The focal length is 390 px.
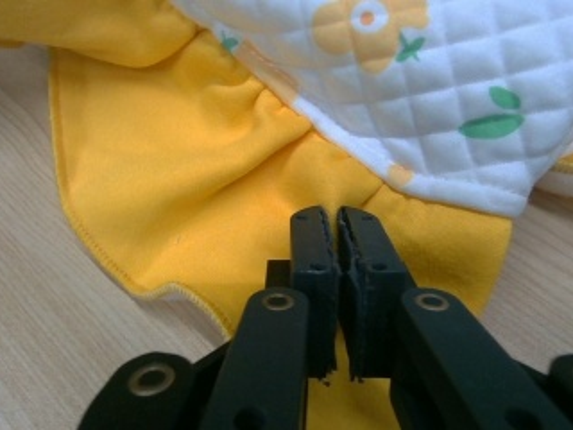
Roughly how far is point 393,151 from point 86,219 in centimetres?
7.7

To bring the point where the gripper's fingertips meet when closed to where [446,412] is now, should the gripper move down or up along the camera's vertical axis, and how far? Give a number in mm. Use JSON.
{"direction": "down", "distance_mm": 19}

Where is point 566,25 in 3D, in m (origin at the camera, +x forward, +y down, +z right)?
(0.085, -0.043, 0.063)

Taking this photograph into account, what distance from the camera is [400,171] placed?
9.0 cm

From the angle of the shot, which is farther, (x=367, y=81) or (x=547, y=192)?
(x=547, y=192)

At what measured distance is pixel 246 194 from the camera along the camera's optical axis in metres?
0.101

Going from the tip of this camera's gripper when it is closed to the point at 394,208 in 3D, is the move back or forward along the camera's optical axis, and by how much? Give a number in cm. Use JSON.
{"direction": "back", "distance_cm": 2.3}

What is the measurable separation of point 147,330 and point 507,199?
9.2cm

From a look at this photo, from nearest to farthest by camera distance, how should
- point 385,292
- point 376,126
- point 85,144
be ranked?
point 385,292, point 376,126, point 85,144

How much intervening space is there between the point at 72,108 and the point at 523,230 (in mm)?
147

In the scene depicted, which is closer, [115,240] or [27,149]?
[115,240]

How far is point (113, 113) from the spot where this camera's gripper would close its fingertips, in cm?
7.6

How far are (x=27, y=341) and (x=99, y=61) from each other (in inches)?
3.69

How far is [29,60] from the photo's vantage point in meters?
0.157

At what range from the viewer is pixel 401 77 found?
0.274 feet

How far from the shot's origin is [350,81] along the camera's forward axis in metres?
0.090

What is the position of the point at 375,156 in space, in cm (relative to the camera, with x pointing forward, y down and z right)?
(9.2, -1.4, 2.1)

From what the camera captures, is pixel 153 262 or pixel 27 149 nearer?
pixel 153 262

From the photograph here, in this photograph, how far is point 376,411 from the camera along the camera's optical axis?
82 millimetres

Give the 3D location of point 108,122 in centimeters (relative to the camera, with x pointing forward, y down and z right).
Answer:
(11.9, -2.8, -5.4)

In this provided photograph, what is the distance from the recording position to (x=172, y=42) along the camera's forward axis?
120mm

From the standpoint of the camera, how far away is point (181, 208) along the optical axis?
0.098 meters

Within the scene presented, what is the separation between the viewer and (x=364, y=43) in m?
0.098

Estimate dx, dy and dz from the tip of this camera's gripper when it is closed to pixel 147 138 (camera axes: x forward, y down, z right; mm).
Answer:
(1, -28, -52)

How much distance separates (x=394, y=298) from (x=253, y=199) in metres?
0.046

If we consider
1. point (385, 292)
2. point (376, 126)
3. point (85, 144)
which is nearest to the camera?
point (385, 292)
